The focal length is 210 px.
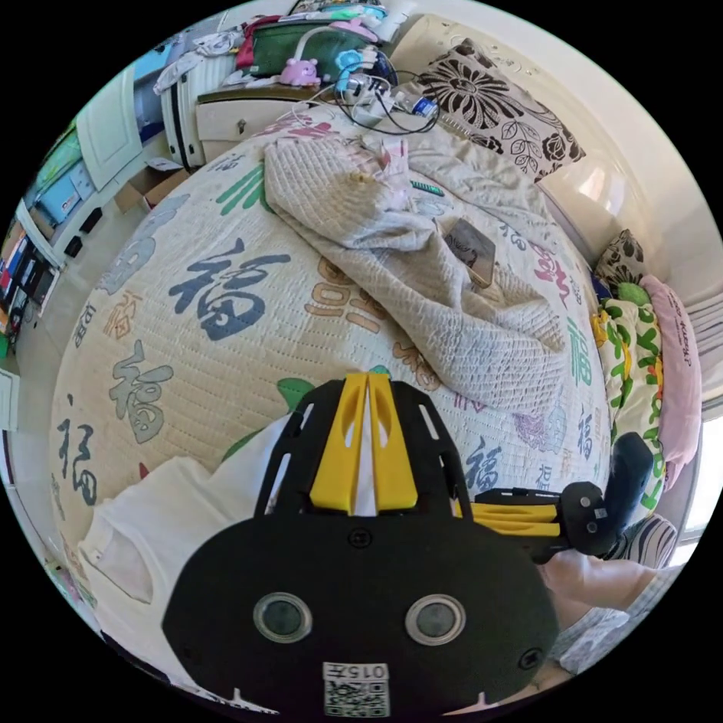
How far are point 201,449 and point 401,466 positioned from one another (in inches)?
7.32

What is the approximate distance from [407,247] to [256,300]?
0.531ft

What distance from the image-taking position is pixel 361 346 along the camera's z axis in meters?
0.21

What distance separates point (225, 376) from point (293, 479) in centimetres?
15.3

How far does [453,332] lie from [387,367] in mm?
74

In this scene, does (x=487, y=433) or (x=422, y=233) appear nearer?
(x=422, y=233)

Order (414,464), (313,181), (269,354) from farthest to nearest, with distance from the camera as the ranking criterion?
(313,181) → (269,354) → (414,464)

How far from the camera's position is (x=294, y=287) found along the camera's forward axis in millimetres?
211

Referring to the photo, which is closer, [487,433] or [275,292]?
[275,292]

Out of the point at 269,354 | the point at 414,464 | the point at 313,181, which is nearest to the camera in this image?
the point at 414,464

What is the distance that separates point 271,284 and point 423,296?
0.16 meters

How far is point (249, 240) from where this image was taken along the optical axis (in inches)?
8.39

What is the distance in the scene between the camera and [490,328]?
198mm

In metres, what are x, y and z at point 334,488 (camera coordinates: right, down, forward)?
(-0.009, 0.041, 0.063)

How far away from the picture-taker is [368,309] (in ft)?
0.72

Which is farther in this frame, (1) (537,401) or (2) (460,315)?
(1) (537,401)

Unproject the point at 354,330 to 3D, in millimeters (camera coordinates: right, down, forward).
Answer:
(-7, -31, 212)

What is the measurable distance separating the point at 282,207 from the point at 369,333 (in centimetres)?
20.2

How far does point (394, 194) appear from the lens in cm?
19.8

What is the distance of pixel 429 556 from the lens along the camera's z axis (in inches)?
1.50

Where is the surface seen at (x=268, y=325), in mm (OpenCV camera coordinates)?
(-90, -35, 195)

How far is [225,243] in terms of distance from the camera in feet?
0.67

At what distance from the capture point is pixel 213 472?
0.15 metres
